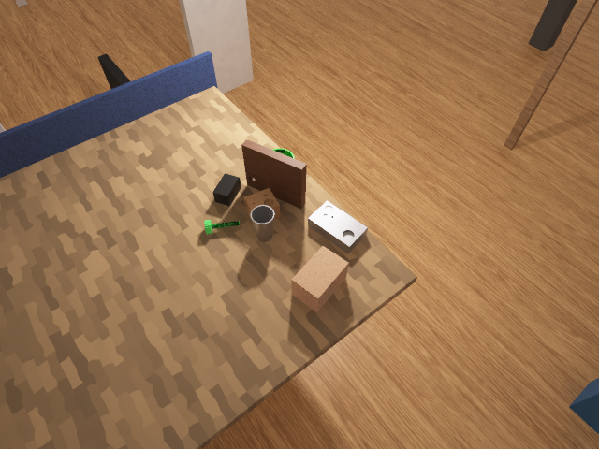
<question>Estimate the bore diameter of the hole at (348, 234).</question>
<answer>1.2 in</answer>
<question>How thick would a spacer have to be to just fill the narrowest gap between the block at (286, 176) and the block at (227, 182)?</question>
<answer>0.8 in</answer>
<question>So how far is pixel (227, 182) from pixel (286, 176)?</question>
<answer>7.4 in</answer>
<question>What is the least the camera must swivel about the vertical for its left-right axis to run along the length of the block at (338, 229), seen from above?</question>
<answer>41 degrees</answer>
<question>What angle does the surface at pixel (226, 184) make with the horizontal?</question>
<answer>1 degree</answer>
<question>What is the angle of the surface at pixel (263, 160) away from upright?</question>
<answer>0 degrees</answer>
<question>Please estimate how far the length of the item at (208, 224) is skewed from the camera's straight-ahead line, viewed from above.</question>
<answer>80 degrees</answer>
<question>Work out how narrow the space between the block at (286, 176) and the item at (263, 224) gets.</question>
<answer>4.0 in</answer>
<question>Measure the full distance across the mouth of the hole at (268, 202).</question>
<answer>1.1 in</answer>
